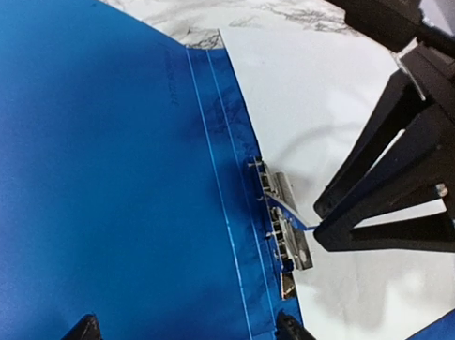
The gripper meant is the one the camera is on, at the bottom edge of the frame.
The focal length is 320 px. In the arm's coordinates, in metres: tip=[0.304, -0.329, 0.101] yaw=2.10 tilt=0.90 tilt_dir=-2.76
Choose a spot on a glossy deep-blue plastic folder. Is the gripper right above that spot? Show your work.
Glossy deep-blue plastic folder: pixel (72, 149)
Going straight down, the gripper lands at: (162, 324)
Error right in the picture ≈ -0.064 m
Error up in the picture ≈ 0.107 m
Picture right, in the arm's axes = (cos(yaw), sin(yaw)) = (cos(2.10), sin(2.10)) = (-0.505, 0.863)
Picture up, in the arm's axes = (-sin(yaw), cos(yaw)) = (-0.863, -0.505)
Move = error right × picture right + error up × picture up = -0.064 × (-0.505, 0.863) + 0.107 × (-0.863, -0.505) = (-0.060, -0.109) m
New position = tip + move = (0.304, -0.329) + (-0.060, -0.109) = (0.244, -0.438) m
Length of the move = √((-0.060)² + (-0.109)²) = 0.124 m
Lined up (within 0.02 m)? 0.124 ≥ 0.02, so no
